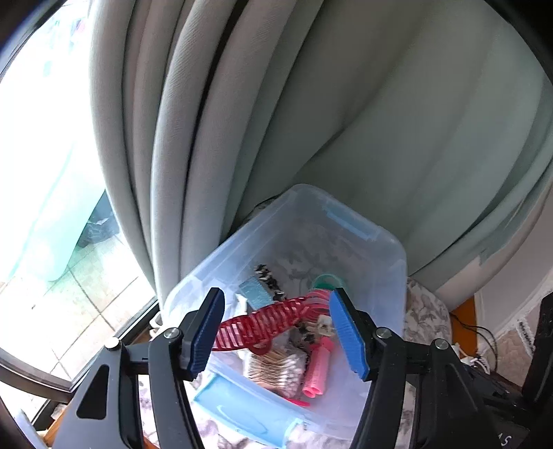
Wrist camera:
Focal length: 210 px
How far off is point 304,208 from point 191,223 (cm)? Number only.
18.1
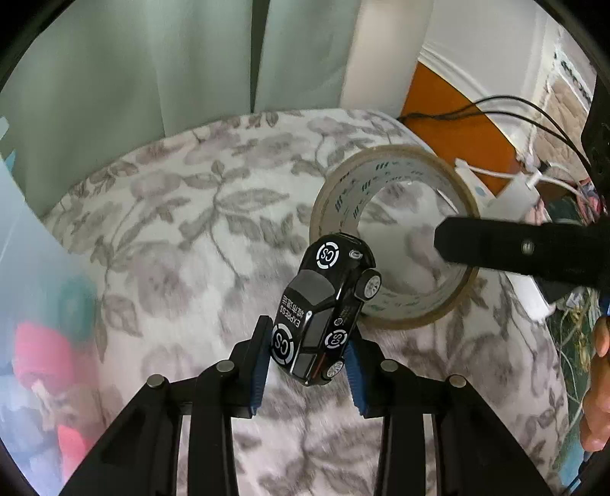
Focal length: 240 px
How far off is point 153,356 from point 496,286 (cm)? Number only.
27.9
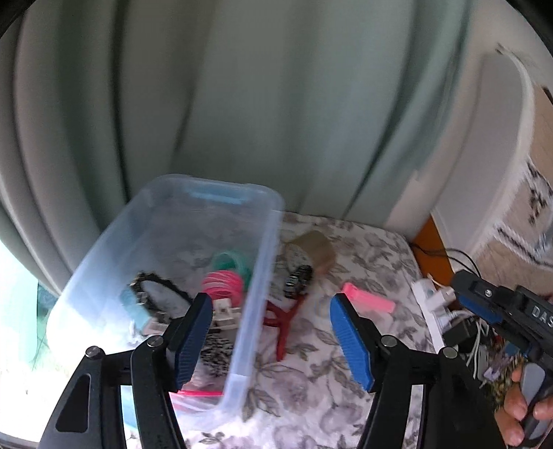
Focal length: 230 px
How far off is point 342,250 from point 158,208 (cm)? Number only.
37.2
